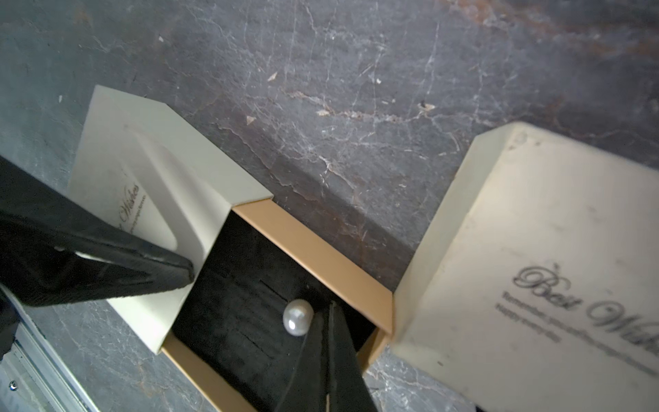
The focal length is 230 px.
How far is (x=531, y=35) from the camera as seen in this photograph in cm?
8.8

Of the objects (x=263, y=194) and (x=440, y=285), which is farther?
(x=263, y=194)

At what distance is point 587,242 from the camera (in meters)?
0.062

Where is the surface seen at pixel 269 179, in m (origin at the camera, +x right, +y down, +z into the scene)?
(-0.030, -0.010, 0.128)

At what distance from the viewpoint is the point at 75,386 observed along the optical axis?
21.2 cm

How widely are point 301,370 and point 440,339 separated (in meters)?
0.046

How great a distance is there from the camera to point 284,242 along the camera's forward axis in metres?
0.095

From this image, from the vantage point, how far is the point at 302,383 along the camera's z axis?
62 mm

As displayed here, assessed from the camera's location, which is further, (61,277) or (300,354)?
(61,277)

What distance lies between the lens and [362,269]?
11.8 cm

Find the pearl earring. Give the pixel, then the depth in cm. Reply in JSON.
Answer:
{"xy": [297, 317], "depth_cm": 10.1}

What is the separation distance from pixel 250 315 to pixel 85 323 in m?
0.189

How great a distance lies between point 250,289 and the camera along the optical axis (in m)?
0.115

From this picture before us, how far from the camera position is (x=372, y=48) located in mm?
105

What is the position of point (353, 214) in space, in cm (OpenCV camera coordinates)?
(1.5, 0.7, 11.6)

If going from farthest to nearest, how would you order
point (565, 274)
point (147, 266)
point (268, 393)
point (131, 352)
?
point (131, 352), point (268, 393), point (147, 266), point (565, 274)

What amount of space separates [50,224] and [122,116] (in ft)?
0.180

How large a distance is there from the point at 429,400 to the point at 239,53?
7.68 inches
